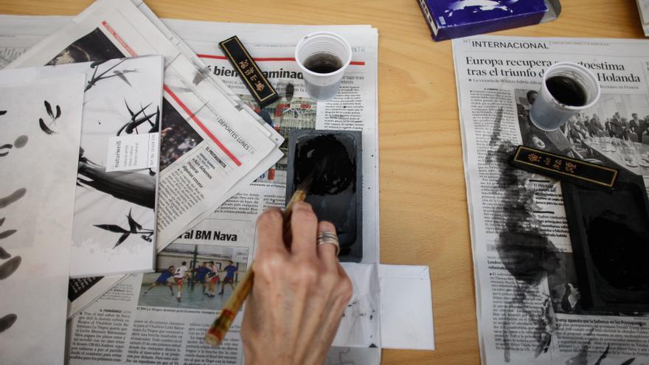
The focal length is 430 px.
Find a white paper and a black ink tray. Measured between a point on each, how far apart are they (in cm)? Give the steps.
White paper: pixel (408, 314), depth ≈ 39.2 cm
Black ink tray: pixel (330, 181), depth ≈ 42.1 cm
Offset in the image plane ≈ 14.0 cm
Depth offset = 42.1 - 39.2 = 2.9 cm
Total distance = √(offset in the image plane² + depth offset²) = √(14.0² + 2.9²) = 14.3 cm
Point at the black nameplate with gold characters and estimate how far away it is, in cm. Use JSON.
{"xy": [565, 168], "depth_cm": 42.6}
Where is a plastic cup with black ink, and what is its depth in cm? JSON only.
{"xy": [563, 95], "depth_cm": 44.0}
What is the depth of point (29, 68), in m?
0.462
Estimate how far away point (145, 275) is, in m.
0.403
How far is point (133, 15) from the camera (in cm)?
49.6
